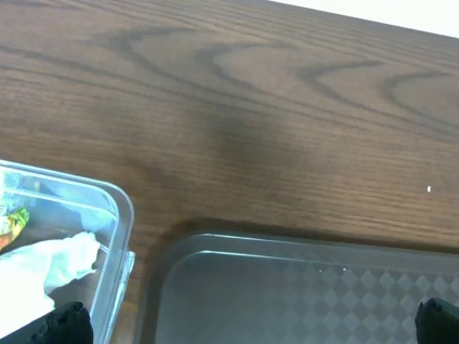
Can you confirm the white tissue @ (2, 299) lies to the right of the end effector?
No
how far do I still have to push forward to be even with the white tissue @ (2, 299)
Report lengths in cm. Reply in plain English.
Something like 10.3 centimetres.
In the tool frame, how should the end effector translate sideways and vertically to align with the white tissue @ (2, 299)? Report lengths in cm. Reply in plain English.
Move 16.2 centimetres left and 8.9 centimetres down.
